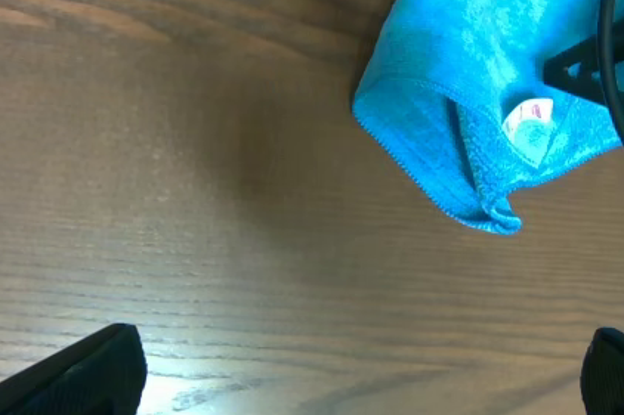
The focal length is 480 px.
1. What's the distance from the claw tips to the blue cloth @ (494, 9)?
25.9 cm
